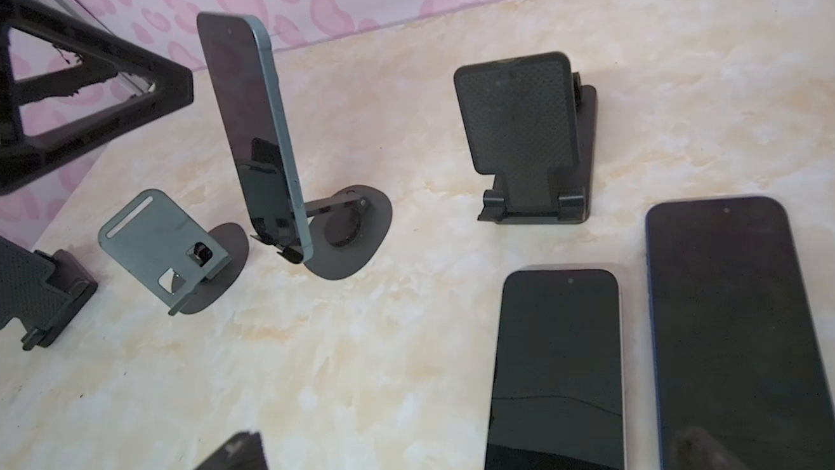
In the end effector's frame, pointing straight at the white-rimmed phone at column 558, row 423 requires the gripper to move down.
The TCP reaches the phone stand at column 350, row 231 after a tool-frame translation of 8.9 cm to the left, 8.3 cm down and 24.3 cm forward.
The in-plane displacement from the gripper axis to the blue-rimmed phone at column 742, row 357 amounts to 13.6 cm to the right and 6.4 cm down.
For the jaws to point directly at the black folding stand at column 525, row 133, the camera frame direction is up.
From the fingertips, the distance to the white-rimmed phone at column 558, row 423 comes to 14.4 cm.
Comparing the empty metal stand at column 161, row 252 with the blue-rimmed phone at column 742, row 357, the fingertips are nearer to the blue-rimmed phone.
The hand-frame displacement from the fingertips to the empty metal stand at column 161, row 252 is 23.7 cm to the left, 9.2 cm down and 23.0 cm forward.
